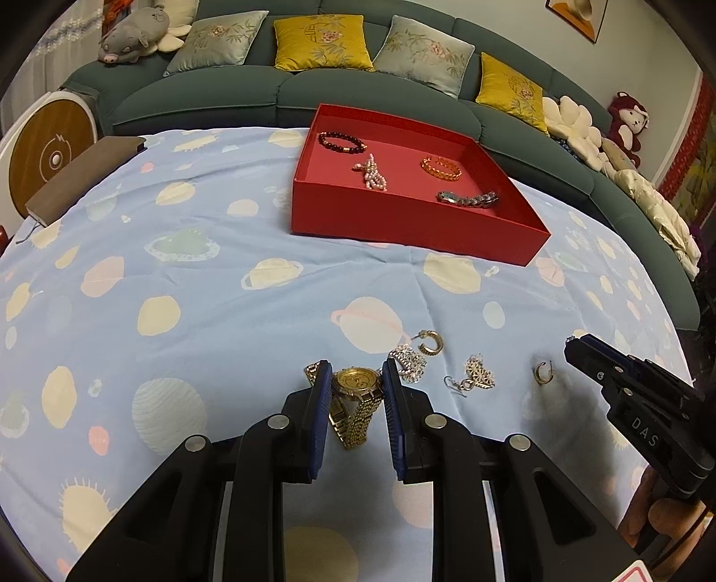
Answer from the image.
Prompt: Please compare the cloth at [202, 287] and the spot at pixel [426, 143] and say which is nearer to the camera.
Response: the cloth at [202, 287]

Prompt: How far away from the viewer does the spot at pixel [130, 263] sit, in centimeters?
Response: around 16.6 cm

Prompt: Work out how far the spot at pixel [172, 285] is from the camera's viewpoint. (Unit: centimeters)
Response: around 16.4 cm

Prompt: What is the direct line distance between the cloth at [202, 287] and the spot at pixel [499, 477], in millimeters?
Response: around 194 mm

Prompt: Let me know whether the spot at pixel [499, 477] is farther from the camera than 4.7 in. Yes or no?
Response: no

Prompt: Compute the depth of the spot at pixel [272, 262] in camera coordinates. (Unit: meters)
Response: around 0.195 m

